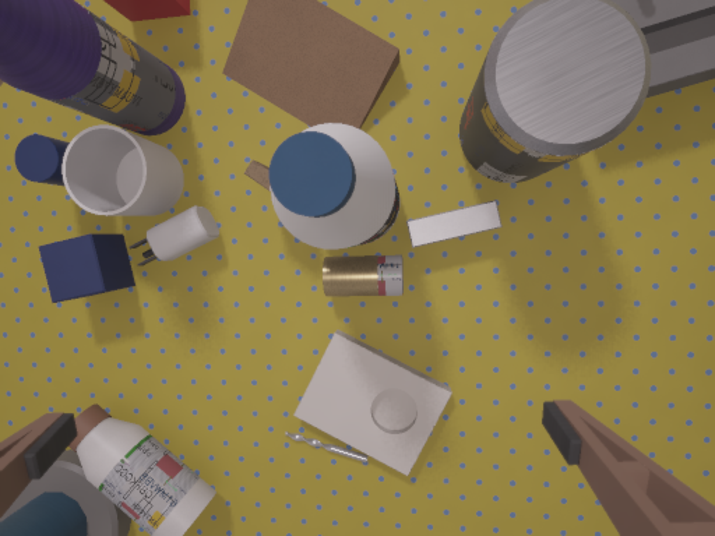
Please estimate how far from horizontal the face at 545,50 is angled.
0 degrees
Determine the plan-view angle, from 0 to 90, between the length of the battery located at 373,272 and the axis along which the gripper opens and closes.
0 degrees
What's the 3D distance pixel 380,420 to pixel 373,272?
103 mm
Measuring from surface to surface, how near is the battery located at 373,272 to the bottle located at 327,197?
7 mm
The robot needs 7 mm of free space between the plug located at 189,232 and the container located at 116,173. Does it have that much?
Yes
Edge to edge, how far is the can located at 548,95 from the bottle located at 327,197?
47 mm
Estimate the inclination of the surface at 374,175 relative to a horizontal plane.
64 degrees
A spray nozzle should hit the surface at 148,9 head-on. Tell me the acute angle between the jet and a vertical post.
90 degrees
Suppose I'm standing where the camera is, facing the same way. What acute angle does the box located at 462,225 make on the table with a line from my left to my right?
13 degrees
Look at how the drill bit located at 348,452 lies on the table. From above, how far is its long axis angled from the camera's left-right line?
15 degrees
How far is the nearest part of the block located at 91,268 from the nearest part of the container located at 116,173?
16 mm
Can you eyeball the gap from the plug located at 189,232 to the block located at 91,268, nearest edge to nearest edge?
13 mm
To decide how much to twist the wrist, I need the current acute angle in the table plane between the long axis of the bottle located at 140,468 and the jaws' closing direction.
41 degrees
